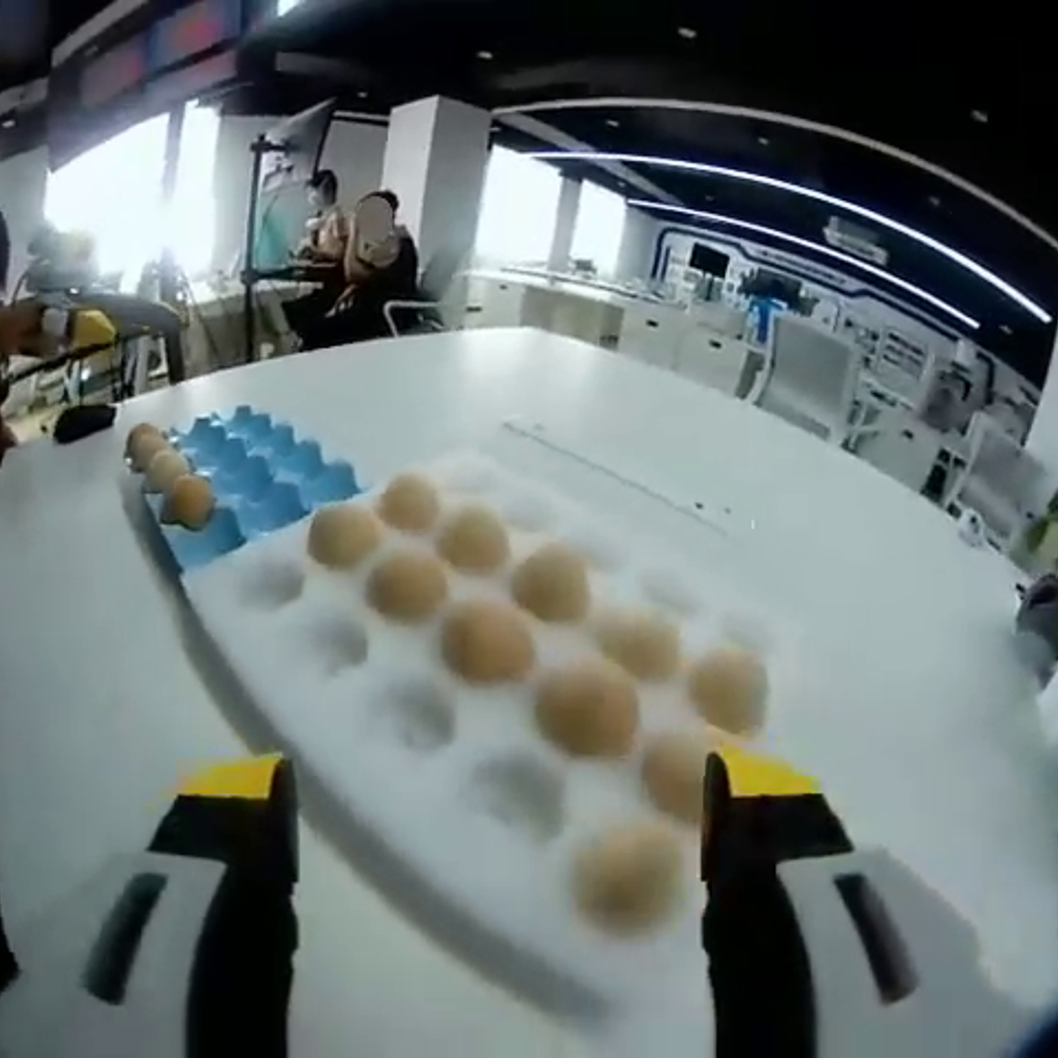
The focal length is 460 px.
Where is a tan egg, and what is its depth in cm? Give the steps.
Location: (486, 644)
Endpoints: (441, 642), (532, 642)
Span in pixels = 532 - 441 = 91 px
Physical span ≈ 3.9 cm
Distance from the camera = focal length * physical span / span in pixels = 460 * 3.9 / 91 = 19.7 cm
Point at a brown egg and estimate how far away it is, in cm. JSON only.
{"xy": [589, 706], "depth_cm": 16.9}
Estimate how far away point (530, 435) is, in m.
0.498
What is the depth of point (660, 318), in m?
2.414
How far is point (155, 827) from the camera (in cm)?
12.8
